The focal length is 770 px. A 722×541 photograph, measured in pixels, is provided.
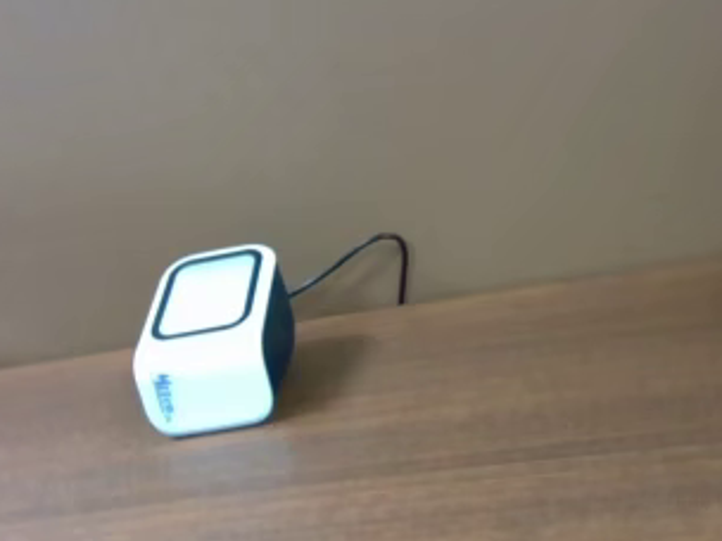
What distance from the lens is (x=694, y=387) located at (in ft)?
1.391

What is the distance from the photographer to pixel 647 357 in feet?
1.546

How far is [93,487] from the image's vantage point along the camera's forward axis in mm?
512

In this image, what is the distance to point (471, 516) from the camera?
38.1cm

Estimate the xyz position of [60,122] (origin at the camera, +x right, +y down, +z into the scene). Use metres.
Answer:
(-0.230, -0.115, 0.653)

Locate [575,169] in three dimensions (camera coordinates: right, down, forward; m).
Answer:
(0.166, -0.078, 0.577)

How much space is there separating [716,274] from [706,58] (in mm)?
158

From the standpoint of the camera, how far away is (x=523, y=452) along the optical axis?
416mm

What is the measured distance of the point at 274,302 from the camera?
55.3 centimetres

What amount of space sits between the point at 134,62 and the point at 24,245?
196mm

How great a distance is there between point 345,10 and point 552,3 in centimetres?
14.7

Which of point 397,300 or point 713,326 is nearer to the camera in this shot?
point 713,326

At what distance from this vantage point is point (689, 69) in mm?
531

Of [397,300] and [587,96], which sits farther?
[397,300]

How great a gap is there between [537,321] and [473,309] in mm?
62

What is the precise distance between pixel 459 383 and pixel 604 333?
10.7cm

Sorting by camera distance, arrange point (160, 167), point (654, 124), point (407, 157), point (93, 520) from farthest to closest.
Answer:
1. point (160, 167)
2. point (407, 157)
3. point (654, 124)
4. point (93, 520)

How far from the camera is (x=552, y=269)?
61.4 centimetres

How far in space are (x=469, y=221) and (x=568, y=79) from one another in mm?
134

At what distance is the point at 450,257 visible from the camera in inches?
24.73

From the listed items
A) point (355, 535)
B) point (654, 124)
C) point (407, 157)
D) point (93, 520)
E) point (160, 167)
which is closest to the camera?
point (355, 535)

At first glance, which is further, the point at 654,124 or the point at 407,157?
the point at 407,157

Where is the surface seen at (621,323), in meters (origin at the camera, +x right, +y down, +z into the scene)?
(0.183, 0.037, 0.519)
